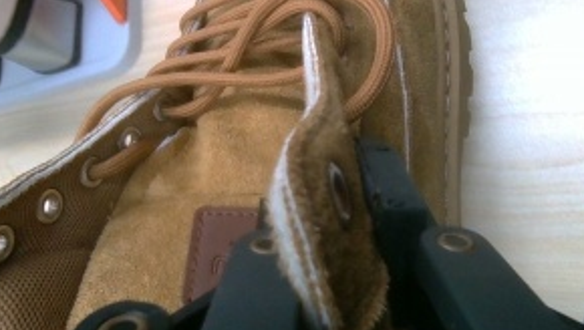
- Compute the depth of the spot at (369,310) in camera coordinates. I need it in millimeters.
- 72 millimeters.
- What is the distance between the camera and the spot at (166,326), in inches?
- 2.4 inches.
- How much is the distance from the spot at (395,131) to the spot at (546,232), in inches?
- 4.5 inches.
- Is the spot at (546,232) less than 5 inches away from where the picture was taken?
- No.
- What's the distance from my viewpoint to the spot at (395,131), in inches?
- 5.3 inches.
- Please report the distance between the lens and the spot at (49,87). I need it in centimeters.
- 34.4 centimeters.
